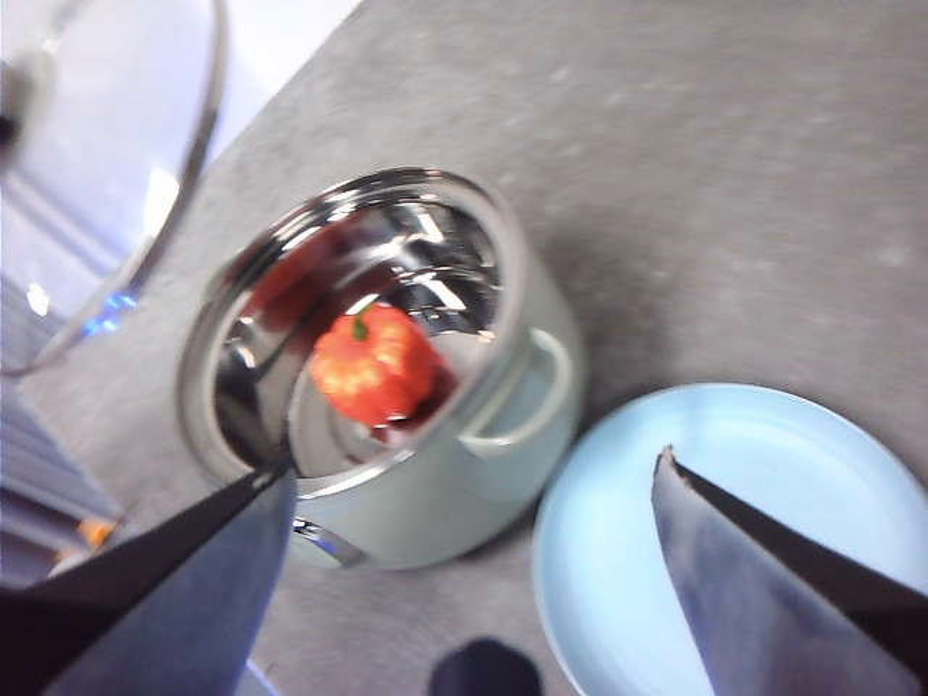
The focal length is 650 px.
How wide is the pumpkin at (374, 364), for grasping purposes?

0.080 m

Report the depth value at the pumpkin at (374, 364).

0.400 m

